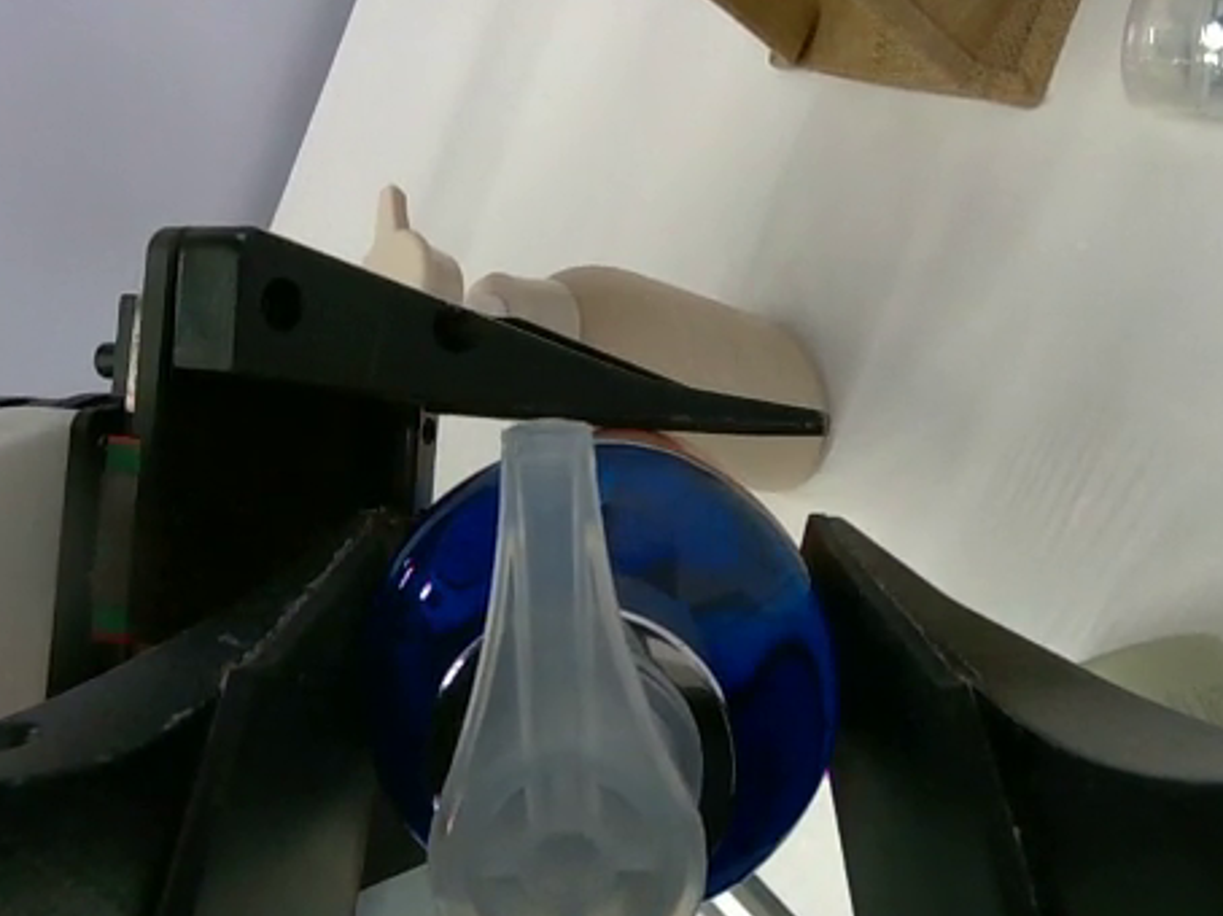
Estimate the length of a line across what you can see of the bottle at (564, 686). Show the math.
Physical span ≈ 5.0 cm
Edges: (410, 539), (753, 867)
Apparent span = √((753 − 410)² + (867 − 539)²) = 475 px
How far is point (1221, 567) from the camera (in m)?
0.342
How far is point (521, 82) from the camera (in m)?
0.671
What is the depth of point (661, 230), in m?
0.557
